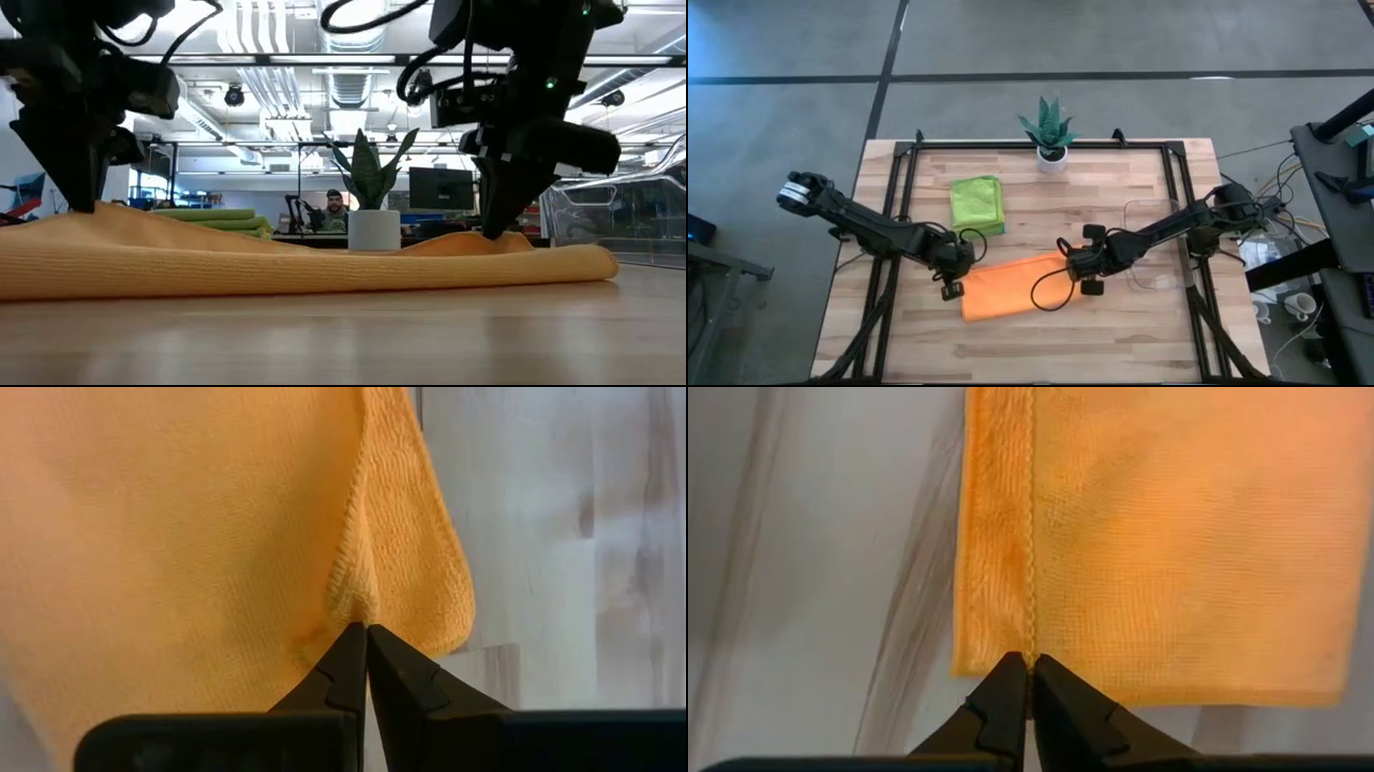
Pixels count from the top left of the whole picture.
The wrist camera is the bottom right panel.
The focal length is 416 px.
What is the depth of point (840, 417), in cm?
13.6
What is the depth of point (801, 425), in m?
0.134
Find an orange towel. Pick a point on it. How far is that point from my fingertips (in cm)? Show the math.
Where the fingertips would meet: at (1028, 670), depth ≈ 11.0 cm
Orange towel: at (1166, 516), depth ≈ 14.4 cm
Ahead = object depth - fingertip depth = 14.4 - 11.0 = 3.4 cm
Right of the fingertips ≈ 5.1 cm
Down from the fingertips ≈ -4.7 cm
Total distance = √(ahead² + right² + down²) = √(3.4² + 5.1² + (-4.7)²) = 7.7 cm
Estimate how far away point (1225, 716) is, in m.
0.171
